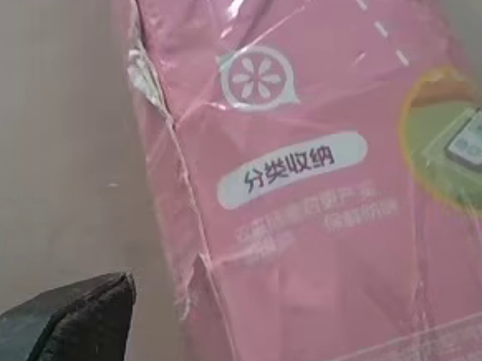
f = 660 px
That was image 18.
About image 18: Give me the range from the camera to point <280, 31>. 0.109 m
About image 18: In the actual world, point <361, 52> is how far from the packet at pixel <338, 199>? 0.028 m
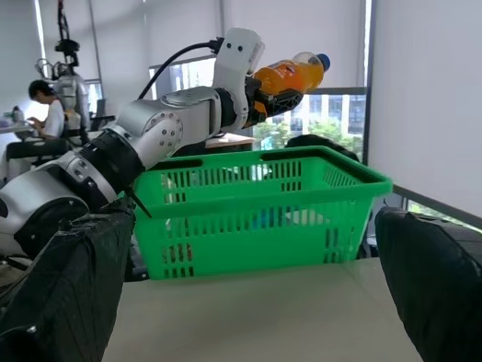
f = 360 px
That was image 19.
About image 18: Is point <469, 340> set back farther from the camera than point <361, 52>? No
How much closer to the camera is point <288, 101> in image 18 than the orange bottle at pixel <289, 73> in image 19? 0.359 m
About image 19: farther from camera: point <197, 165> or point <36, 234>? Point <197, 165>
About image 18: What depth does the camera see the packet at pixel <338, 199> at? 0.094 m
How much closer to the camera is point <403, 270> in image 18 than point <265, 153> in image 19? 0.674 m
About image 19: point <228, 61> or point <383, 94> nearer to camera Point <228, 61>
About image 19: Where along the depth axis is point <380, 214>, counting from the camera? 0.101 m
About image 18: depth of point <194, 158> 0.105 m
